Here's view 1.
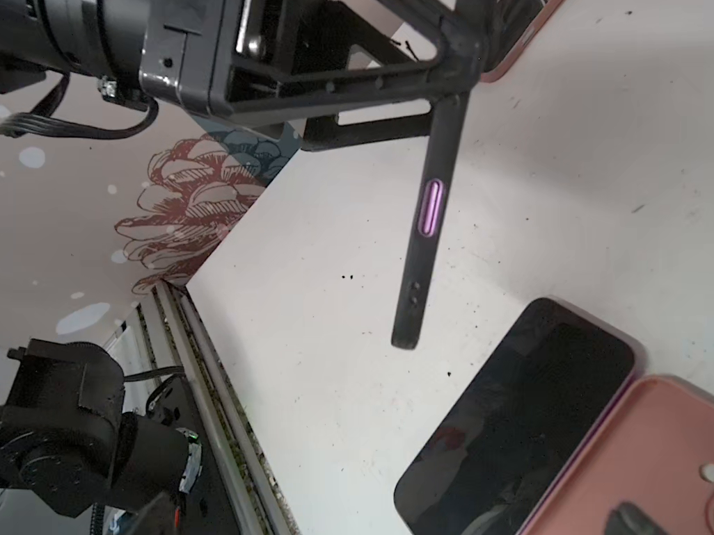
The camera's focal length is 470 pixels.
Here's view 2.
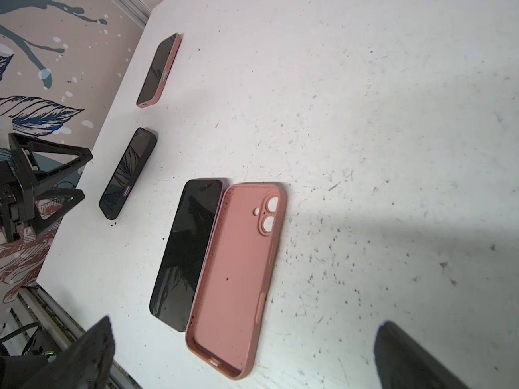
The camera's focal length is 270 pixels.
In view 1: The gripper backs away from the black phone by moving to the left.
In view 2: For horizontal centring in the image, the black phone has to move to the right.
